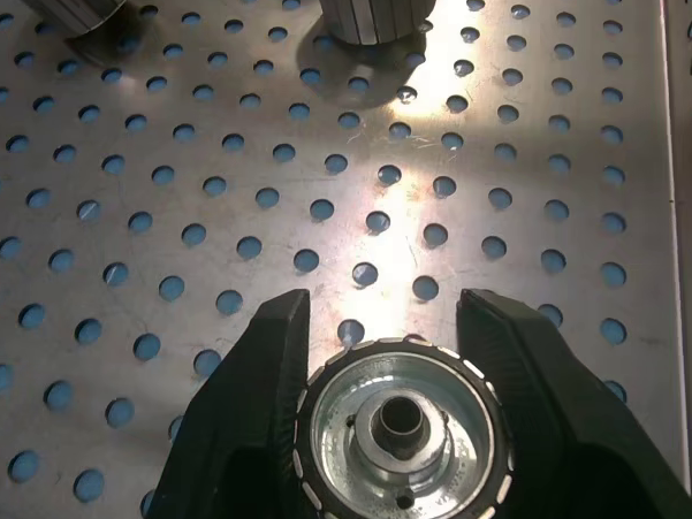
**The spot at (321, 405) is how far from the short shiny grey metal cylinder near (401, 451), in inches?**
about 0.7 inches

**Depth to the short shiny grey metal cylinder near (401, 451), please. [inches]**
about 2.9 inches

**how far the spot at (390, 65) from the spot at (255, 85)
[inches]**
about 2.1 inches

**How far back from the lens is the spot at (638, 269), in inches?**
about 5.5 inches

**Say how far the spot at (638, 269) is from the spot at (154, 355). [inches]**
about 5.9 inches

